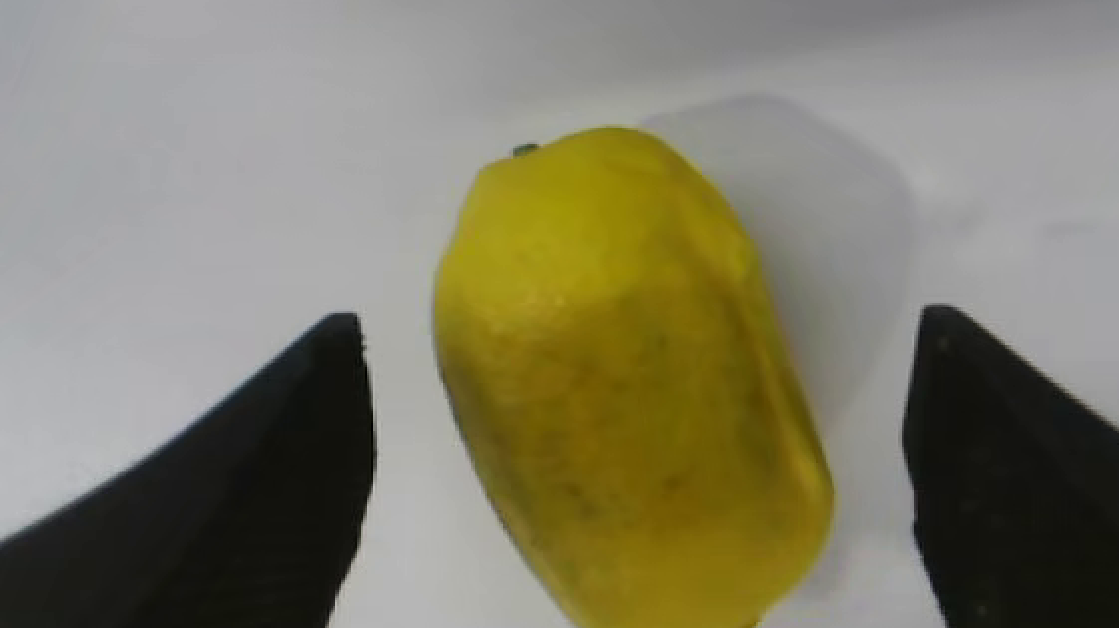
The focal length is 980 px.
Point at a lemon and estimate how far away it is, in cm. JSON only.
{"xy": [631, 411], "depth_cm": 11.2}
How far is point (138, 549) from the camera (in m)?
0.07
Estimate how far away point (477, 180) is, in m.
0.13
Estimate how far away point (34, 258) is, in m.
0.17
